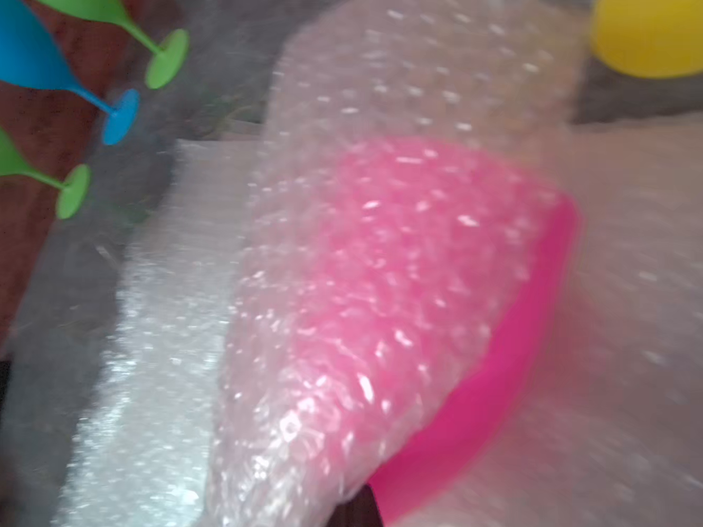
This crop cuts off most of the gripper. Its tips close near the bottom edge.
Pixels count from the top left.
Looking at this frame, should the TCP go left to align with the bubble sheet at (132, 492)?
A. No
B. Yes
B. Yes
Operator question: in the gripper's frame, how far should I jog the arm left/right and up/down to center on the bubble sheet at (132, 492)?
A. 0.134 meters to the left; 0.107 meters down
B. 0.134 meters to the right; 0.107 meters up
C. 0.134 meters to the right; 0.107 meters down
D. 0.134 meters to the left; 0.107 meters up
A. 0.134 meters to the left; 0.107 meters down
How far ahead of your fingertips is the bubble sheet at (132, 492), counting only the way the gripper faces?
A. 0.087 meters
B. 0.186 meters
A. 0.087 meters
